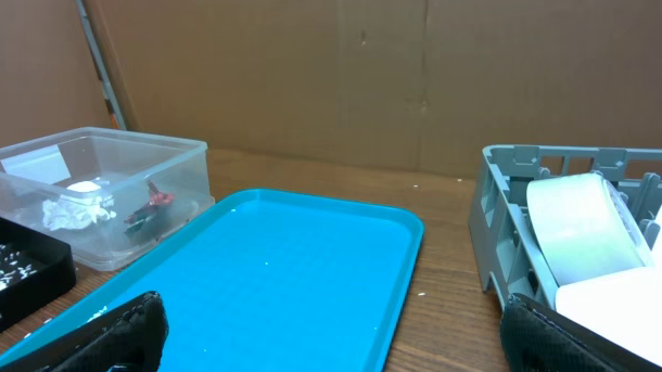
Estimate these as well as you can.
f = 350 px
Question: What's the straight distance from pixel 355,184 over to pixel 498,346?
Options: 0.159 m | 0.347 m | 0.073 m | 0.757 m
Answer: 0.347 m

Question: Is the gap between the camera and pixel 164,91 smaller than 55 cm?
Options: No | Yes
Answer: No

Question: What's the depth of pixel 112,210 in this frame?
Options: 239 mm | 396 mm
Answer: 396 mm

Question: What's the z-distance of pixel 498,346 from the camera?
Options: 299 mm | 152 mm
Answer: 299 mm

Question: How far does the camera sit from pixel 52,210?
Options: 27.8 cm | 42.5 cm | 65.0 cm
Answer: 42.5 cm

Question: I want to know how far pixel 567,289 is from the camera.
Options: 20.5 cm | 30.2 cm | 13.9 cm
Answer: 20.5 cm

